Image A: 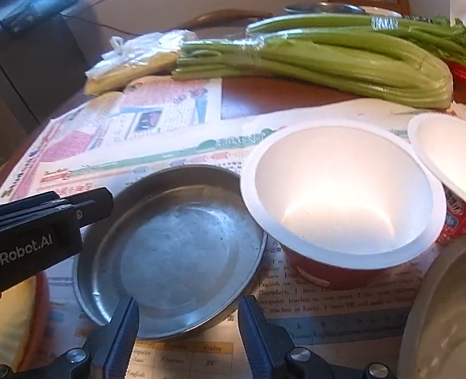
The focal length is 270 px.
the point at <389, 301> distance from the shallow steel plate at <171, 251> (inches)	5.7
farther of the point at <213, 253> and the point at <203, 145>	point at <203, 145>
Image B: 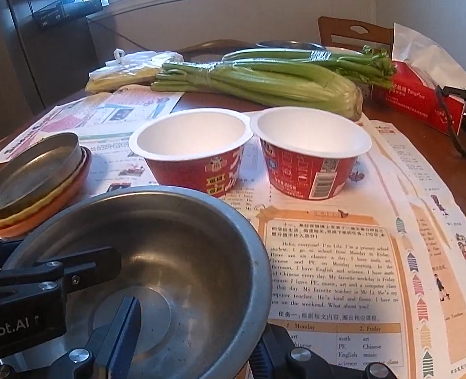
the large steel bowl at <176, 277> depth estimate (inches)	6.0
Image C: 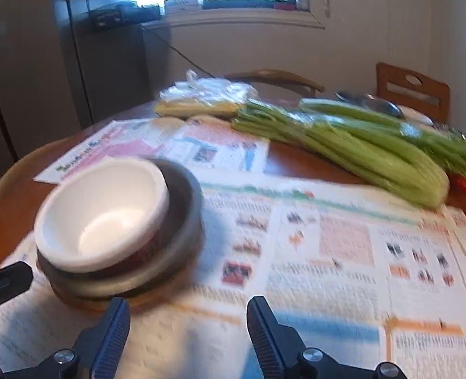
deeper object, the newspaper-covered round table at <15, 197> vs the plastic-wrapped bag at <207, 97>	plastic-wrapped bag
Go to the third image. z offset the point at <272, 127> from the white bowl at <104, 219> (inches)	10.0
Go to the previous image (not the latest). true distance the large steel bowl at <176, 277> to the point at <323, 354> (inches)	3.9
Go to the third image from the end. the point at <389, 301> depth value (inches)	5.0
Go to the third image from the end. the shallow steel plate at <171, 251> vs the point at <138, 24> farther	point at <138, 24>
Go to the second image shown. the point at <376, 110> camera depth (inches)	16.1
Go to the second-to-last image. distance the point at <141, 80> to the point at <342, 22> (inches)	39.8
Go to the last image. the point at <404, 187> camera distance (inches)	13.3
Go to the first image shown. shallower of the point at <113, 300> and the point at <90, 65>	point at <113, 300>
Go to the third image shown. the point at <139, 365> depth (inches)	6.2
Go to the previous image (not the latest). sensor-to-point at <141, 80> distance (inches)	21.6
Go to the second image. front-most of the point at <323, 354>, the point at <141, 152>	point at <323, 354>
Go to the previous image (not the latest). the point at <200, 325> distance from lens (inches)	5.1
